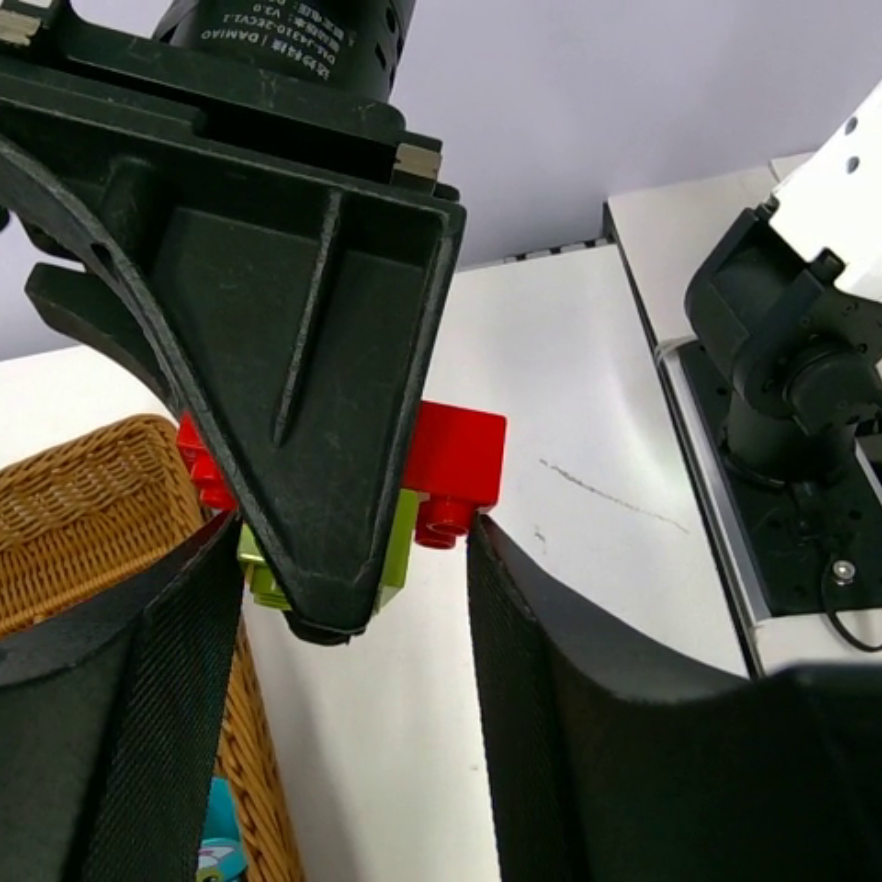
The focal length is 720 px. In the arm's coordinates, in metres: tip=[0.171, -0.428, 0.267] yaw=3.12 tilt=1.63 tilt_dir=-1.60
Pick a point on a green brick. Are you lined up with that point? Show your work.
Green brick: at (397, 542)
Spot straight below the gripper: (354, 530)
Offset right in the image ≈ 0.010 m
Offset up in the image ≈ -0.007 m
Image right, in the arm's axes = (cos(yaw), sin(yaw)) = (cos(3.12), sin(3.12)) = (-1.000, 0.022)
Image up, in the arm's axes = (-sin(yaw), cos(yaw)) = (-0.022, -1.000)
Move = offset right × image right + offset up × image up = 0.010 × (-1.000, 0.022) + (-0.007) × (-0.022, -1.000) = (-0.010, 0.007) m
New position = tip + move = (0.171, -0.428) + (-0.010, 0.007) = (0.161, -0.421) m
Length of the move = √((-0.010)² + 0.007²) = 0.012 m
Lined up (within 0.02 m)? 0.012 < 0.02, so yes
